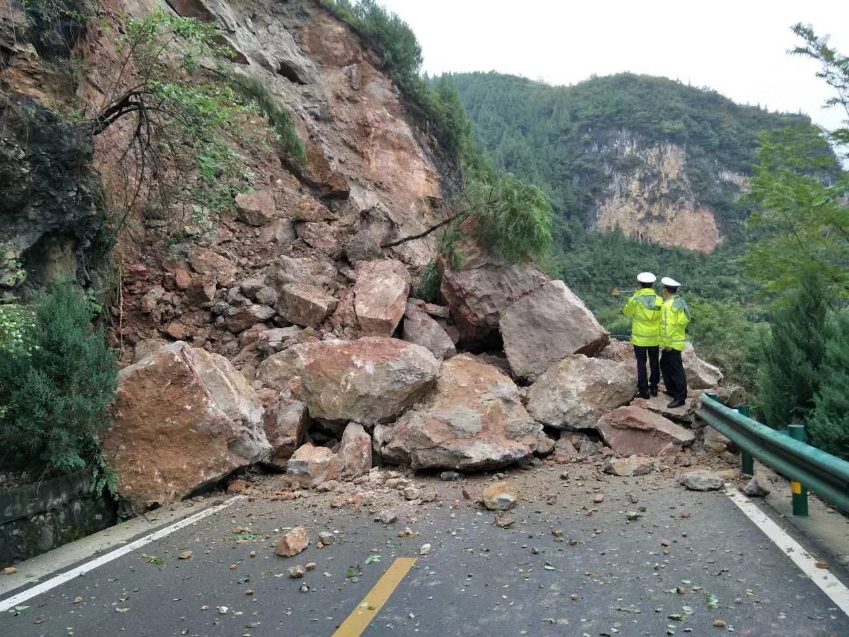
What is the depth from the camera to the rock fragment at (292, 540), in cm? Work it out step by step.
Edges: (275, 553), (307, 530)
True span across the view ~ 26.4 cm
Span in pixels = sqrt((307 - 275)**2 + (553 - 530)**2) = 39 px
Focal length ~ 600 px
Depth = focal length * true span / span in pixels = 600 * 26.4 / 39 = 406.2 cm
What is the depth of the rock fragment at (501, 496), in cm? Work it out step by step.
Edges: (481, 496), (517, 496)
True span across the view ~ 29.6 cm
Span in pixels = 517 - 481 = 36 px
Depth = focal length * true span / span in pixels = 600 * 29.6 / 36 = 493.3 cm
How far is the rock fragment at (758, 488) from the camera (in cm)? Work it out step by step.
Edges: (743, 490), (770, 490)
True span across the view ~ 21.5 cm
Span in pixels = 770 - 743 = 27 px
Depth = focal length * true span / span in pixels = 600 * 21.5 / 27 = 477.8 cm
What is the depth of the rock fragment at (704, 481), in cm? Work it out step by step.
Edges: (679, 480), (724, 480)
True span across the view ~ 37.5 cm
Span in pixels = 724 - 679 = 45 px
Depth = focal length * true span / span in pixels = 600 * 37.5 / 45 = 500.0 cm
